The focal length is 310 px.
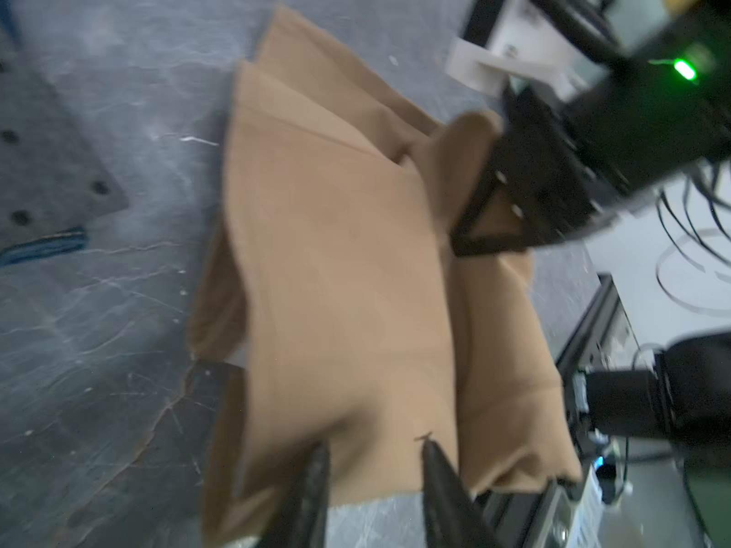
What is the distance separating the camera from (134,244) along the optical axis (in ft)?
0.41

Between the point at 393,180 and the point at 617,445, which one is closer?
the point at 393,180

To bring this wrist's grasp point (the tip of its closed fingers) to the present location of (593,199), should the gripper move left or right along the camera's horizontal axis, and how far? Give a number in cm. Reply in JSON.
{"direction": "right", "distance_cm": 9.6}

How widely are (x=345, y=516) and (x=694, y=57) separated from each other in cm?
23.3

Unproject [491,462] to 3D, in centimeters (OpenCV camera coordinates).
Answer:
(6.6, 9.2, 15.8)

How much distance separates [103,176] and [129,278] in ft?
0.12

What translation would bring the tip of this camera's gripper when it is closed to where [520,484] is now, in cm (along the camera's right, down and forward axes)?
(8.0, 5.5, 6.6)

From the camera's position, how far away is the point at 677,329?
1.593 feet

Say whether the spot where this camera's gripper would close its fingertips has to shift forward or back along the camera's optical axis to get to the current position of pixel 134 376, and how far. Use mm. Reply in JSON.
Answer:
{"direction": "forward", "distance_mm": 21}

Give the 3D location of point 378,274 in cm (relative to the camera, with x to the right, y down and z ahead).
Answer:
(0.6, 0.0, 14.4)

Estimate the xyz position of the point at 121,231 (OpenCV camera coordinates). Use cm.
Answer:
(-9.6, -1.6, 12.4)

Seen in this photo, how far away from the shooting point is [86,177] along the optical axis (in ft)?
0.34

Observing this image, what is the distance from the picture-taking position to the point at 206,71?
0.524 ft

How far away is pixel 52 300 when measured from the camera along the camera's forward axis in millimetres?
108

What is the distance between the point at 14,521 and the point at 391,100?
0.28 meters

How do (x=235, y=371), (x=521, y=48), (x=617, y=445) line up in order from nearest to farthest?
(x=235, y=371), (x=521, y=48), (x=617, y=445)

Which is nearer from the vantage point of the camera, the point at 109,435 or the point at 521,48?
the point at 109,435

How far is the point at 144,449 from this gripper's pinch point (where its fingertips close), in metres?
0.08

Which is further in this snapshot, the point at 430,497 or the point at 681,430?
the point at 681,430

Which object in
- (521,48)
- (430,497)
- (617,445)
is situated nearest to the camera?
(430,497)

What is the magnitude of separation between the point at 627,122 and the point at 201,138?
193mm

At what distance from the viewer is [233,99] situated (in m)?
0.15

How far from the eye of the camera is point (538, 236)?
0.515 feet

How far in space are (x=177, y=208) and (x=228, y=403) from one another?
0.270 feet

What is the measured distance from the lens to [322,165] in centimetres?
15.9

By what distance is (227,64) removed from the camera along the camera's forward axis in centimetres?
16.7

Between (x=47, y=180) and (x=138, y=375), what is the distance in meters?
0.07
